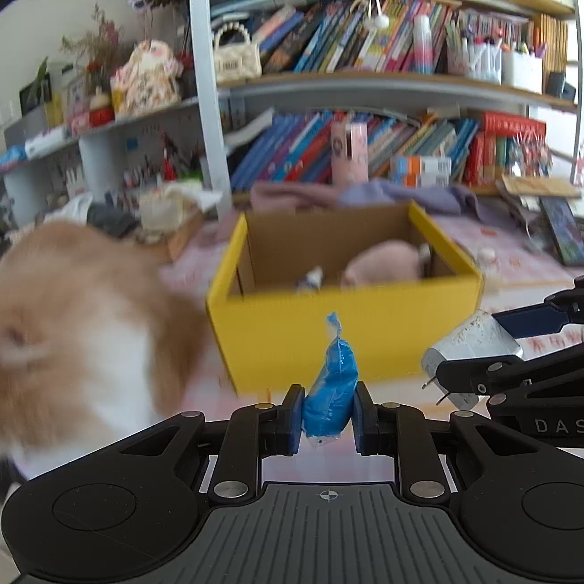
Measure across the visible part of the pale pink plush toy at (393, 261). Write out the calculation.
True size ≈ 9.8 cm
Opposite edges: (347, 265), (424, 259)
Apparent size = √((424 − 347)² + (265 − 259)²) = 77 px
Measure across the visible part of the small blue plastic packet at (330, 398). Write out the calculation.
True size ≈ 4.5 cm
Opposite edges: (318, 444), (345, 341)
Apparent size = √((345 − 318)² + (444 − 341)²) = 106 px
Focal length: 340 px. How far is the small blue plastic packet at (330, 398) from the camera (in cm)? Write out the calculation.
Depth = focal length × true size / apparent size = 340 × 4.5 / 106 = 14.4 cm
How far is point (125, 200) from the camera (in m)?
0.83
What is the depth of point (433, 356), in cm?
18.2
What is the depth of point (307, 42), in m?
0.60
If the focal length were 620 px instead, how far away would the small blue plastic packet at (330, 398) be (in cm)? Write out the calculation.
Depth = focal length × true size / apparent size = 620 × 4.5 / 106 = 26.3 cm
